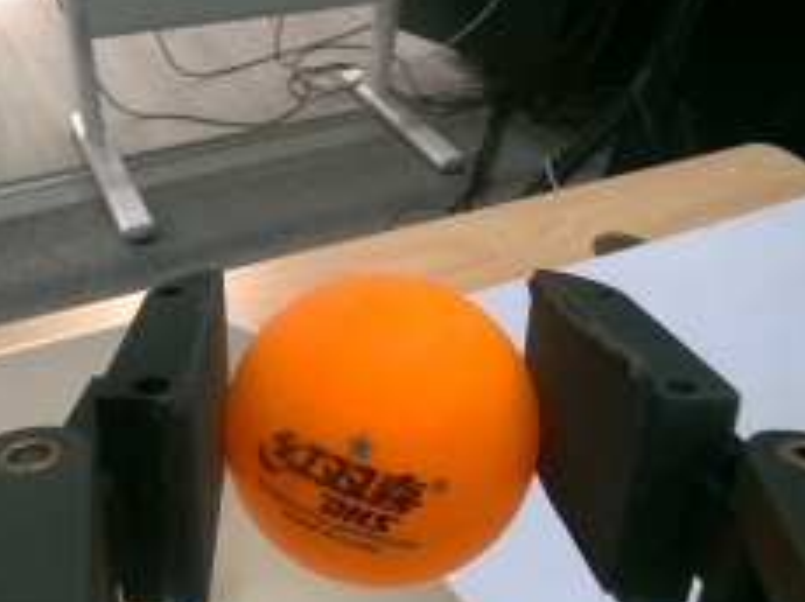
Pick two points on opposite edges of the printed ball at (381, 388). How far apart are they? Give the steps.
Actual size ≈ 4.4 cm
Edges: (381, 274), (381, 586)
Size in the image = 586 − 274 = 312 px
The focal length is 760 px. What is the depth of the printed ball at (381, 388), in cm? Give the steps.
Distance = focal length × actual size ÷ size in the image = 760 × 4.4 ÷ 312 = 10.7 cm
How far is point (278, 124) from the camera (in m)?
2.00
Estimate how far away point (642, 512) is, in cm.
8.6
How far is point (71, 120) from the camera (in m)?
1.93
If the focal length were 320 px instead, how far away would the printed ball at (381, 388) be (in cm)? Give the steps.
Distance = focal length × actual size ÷ size in the image = 320 × 4.4 ÷ 312 = 4.5 cm
